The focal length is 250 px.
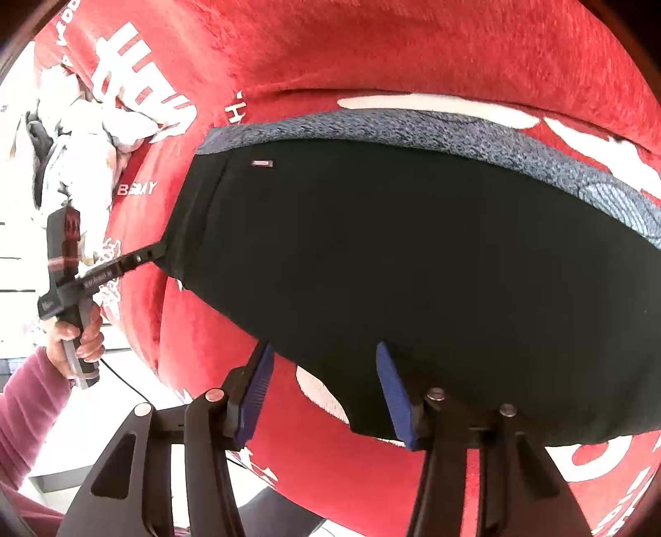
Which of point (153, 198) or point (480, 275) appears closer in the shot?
point (480, 275)

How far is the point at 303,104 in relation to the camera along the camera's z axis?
239 mm

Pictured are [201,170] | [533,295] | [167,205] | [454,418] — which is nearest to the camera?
[454,418]

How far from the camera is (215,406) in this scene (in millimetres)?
70

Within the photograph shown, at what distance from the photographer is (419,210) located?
144 millimetres

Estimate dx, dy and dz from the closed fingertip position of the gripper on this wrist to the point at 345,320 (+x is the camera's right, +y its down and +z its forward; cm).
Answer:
(1.3, -1.1, 3.0)

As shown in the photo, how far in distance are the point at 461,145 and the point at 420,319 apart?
0.383ft

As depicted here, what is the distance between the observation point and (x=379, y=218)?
15.5cm

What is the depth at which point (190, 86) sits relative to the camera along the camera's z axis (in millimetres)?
287

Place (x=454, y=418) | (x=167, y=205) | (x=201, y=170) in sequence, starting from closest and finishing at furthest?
1. (x=454, y=418)
2. (x=201, y=170)
3. (x=167, y=205)

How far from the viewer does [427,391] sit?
7.8 cm

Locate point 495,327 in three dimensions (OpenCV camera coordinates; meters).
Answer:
(0.098, 0.027, 0.119)

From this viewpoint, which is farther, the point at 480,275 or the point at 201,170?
the point at 201,170

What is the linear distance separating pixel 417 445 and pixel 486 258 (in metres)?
0.111

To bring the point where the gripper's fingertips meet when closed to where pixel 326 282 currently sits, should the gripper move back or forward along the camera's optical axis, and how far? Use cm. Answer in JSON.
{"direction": "forward", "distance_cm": 3.8}

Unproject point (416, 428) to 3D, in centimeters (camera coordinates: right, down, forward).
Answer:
(2.8, 4.5, 6.4)

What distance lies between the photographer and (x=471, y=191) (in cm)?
13.0

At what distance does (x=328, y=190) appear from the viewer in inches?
6.74

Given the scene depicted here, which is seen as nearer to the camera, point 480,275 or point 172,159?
point 480,275

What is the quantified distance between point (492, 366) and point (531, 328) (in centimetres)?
3.3

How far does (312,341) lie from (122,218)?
1.679 feet

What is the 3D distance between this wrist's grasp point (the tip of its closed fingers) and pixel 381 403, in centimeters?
5.6

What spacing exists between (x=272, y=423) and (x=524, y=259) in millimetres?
231

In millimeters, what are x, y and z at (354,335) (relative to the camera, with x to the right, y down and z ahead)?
(19, 34, 156)

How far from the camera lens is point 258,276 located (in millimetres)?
190

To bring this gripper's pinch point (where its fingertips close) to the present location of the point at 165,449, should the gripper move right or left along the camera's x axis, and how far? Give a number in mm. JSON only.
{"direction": "left", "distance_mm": 50}

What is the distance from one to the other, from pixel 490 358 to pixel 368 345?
7.7 centimetres
